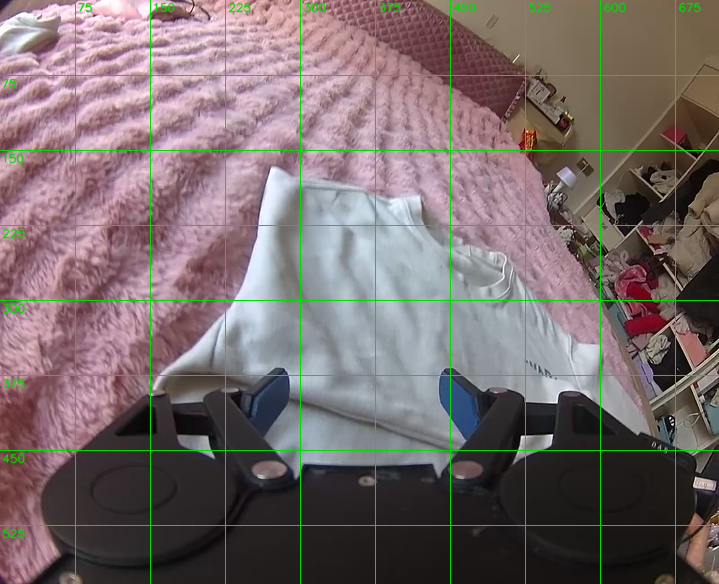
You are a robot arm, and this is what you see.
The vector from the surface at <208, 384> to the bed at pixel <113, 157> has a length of 21.9 cm.
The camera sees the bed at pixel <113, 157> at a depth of 21.4 cm.
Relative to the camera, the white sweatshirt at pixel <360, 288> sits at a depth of 28.9 cm.
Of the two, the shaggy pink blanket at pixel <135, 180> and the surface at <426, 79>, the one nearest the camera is the shaggy pink blanket at pixel <135, 180>.
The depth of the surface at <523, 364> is 35.9 cm.
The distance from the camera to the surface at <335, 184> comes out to 37.4 cm.
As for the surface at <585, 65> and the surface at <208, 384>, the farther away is the surface at <585, 65>.
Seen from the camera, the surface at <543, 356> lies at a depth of 40.8 cm.
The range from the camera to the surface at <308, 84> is 61.5 cm.
